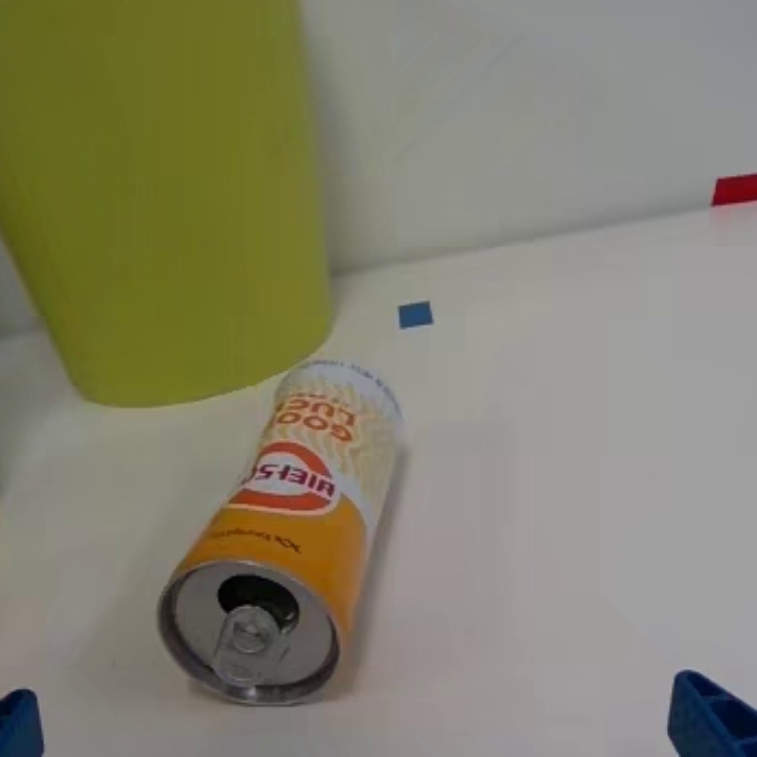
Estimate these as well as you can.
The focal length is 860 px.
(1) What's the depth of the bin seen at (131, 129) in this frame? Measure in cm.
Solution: 37.5
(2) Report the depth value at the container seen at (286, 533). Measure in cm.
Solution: 23.1
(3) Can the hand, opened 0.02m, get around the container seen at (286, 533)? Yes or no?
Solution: No.
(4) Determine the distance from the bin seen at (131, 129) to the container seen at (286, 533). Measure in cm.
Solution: 23.3
